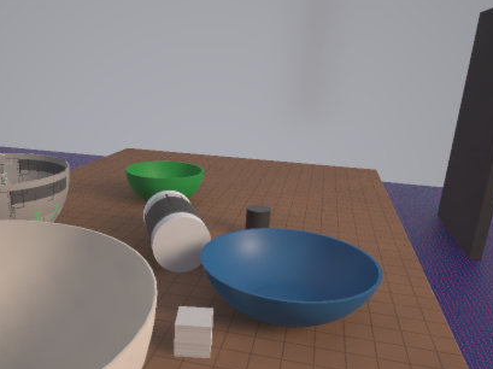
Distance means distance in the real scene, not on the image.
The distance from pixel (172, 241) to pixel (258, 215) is 14.4 centimetres.
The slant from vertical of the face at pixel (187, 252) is 0°.
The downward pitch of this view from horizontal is 14°.
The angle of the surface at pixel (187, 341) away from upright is 0°.
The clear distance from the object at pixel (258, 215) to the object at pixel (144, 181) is 11.4 centimetres.
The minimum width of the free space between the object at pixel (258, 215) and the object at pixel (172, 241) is 6.9 centimetres.
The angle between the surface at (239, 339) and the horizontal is 0°.
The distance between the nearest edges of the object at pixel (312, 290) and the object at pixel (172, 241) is 1.8 centimetres.
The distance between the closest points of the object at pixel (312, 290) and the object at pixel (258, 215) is 8.5 centimetres.
